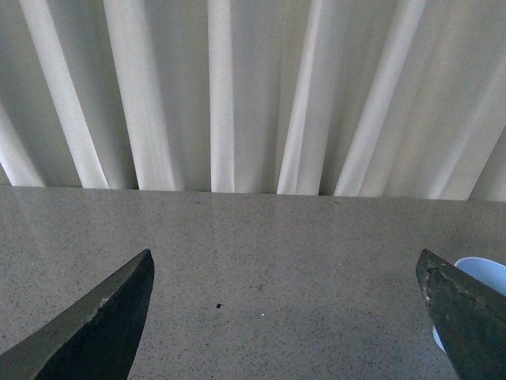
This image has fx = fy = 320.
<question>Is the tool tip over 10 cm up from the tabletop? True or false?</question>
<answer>true</answer>
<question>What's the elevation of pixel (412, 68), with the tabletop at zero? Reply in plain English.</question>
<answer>It's 25.3 cm up.</answer>
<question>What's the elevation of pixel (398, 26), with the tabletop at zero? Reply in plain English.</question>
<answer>It's 31.3 cm up.</answer>
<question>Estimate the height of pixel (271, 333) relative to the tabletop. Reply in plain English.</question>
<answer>It's 0.0 cm up.</answer>
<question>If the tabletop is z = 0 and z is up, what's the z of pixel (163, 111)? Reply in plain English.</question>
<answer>Its height is 17.4 cm.</answer>
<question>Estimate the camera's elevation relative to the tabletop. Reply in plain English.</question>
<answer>The camera is at 34.2 cm.</answer>
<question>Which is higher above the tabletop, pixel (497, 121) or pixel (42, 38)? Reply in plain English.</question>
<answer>Pixel (42, 38) is higher.</answer>
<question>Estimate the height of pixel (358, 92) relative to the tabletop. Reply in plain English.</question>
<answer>It's 20.7 cm up.</answer>
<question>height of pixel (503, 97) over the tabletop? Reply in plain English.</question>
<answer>Its height is 21.1 cm.</answer>
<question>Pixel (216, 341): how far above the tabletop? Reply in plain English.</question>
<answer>Its height is 0.0 cm.</answer>
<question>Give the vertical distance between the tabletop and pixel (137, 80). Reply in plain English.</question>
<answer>Its height is 22.9 cm.</answer>
